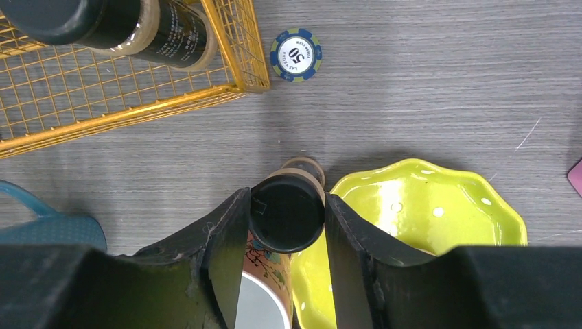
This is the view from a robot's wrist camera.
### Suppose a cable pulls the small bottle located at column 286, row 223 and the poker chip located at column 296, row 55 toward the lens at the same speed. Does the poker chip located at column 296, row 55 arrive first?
no

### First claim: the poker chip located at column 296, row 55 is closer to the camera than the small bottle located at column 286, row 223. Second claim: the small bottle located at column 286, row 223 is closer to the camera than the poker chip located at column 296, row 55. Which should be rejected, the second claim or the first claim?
the first claim

